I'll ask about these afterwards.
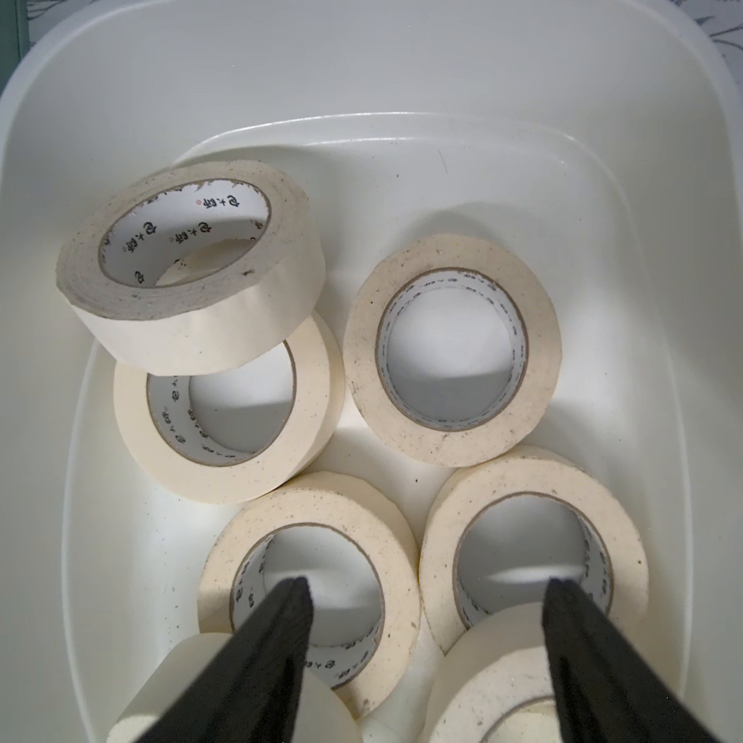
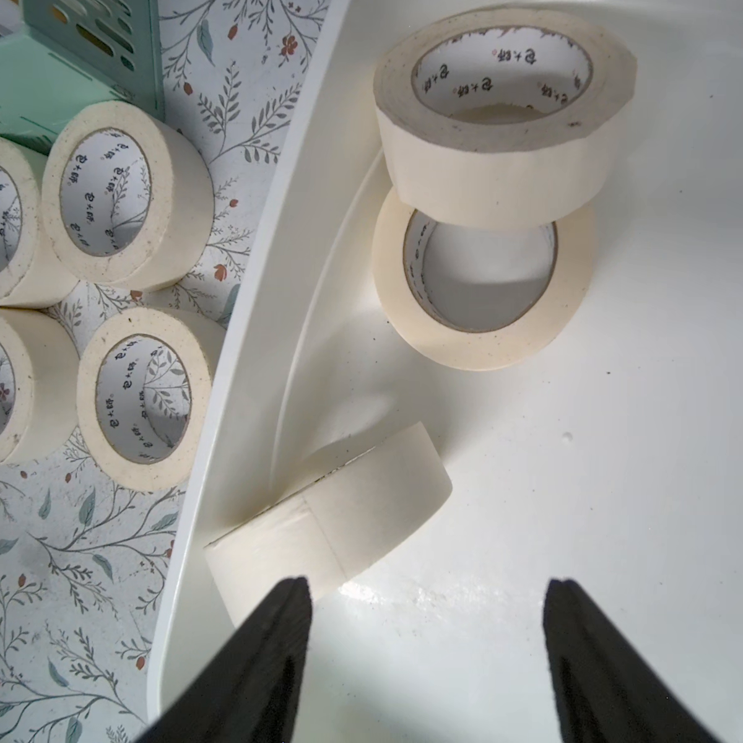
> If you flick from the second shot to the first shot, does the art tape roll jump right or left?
right
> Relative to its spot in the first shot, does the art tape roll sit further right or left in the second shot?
left
